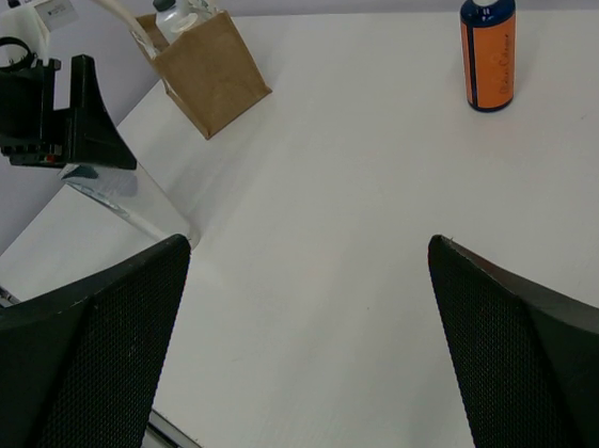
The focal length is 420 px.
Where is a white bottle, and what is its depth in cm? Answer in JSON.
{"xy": [173, 11], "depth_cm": 66.0}
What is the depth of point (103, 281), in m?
0.101
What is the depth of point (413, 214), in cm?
47.7
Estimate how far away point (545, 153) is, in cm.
46.6
